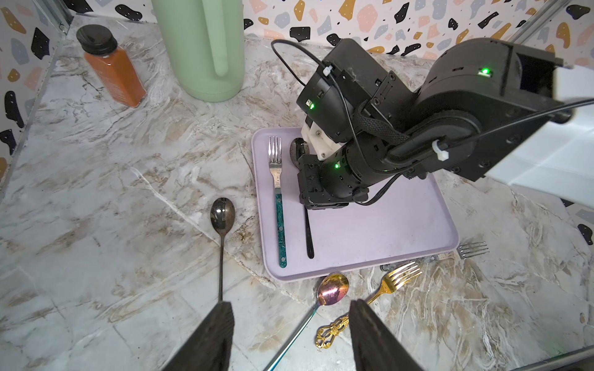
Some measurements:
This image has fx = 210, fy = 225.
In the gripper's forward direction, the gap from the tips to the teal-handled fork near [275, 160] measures 12.0 inches.
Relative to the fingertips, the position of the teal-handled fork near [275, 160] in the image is higher.
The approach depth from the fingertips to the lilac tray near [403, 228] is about 10.1 inches.
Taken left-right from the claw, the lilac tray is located 8.1 inches to the right.
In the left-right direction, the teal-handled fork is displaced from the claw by 1.3 inches to the left.
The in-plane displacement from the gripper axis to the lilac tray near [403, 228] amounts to 8.1 inches to the right and 5.8 inches down.
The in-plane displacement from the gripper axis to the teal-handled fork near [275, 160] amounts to 1.3 inches to the left and 1.5 inches down.
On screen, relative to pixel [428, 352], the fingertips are higher.
